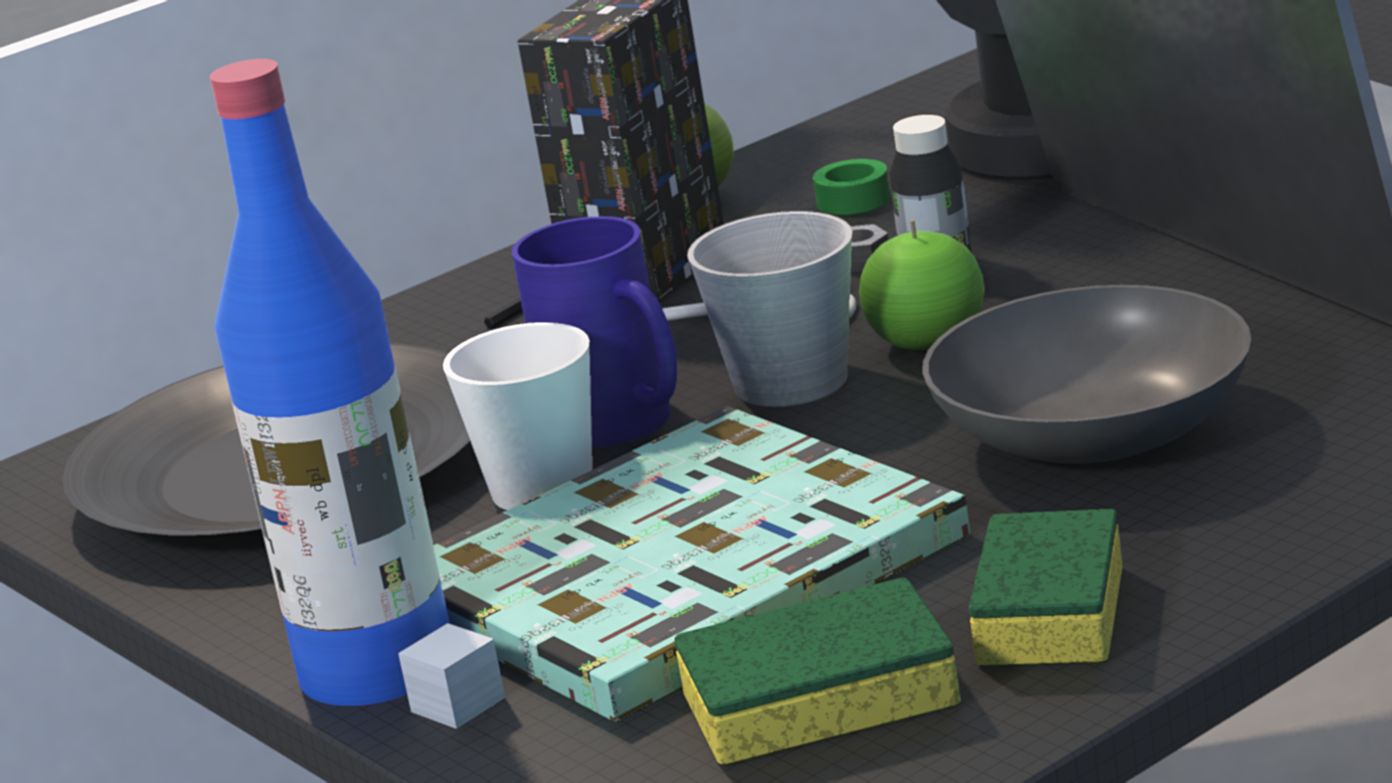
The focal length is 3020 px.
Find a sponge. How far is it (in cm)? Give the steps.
Position in the image: (1046, 588)
Opposite edges: (973, 590), (1119, 585)
Apparent span = √((1119 − 973)² + (590 − 585)²) = 146 px
Physical span ≈ 6.8 cm
Depth = focal length × physical span ÷ apparent span = 3020 × 6.8 ÷ 146 = 140.7 cm
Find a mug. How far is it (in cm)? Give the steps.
Position in the image: (611, 313)
Opposite edges: (565, 220), (633, 440)
Apparent span = √((633 − 565)² + (440 − 220)²) = 230 px
Physical span ≈ 12.7 cm
Depth = focal length × physical span ÷ apparent span = 3020 × 12.7 ÷ 230 = 166.8 cm
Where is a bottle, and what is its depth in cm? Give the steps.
Position in the image: (319, 416)
Opposite edges: (238, 62), (388, 699)
Apparent span = √((388 − 238)² + (699 − 62)²) = 654 px
Physical span ≈ 30.6 cm
Depth = focal length × physical span ÷ apparent span = 3020 × 30.6 ÷ 654 = 141.3 cm
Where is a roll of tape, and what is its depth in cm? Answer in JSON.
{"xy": [851, 186], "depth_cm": 188.9}
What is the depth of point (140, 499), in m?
1.645
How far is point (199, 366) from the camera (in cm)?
212.8
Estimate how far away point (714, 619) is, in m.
1.390
